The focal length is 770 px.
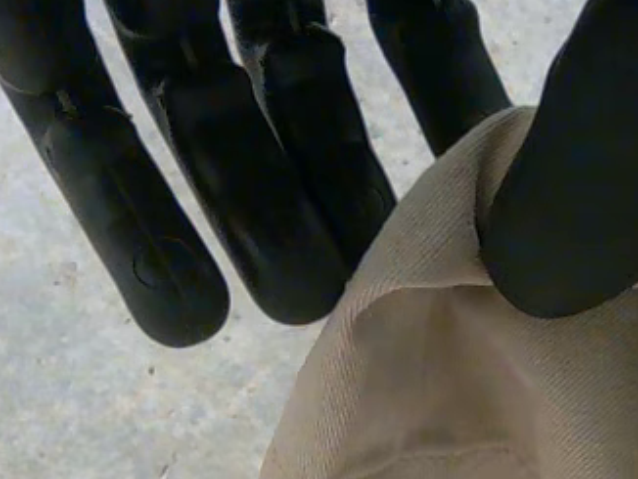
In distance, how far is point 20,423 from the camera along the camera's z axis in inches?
19.69

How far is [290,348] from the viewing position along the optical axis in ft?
1.798

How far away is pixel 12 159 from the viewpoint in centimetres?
55.4

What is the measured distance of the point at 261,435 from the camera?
0.526m

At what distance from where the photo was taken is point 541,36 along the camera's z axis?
67.4 cm

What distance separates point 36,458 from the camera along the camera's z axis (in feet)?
1.624
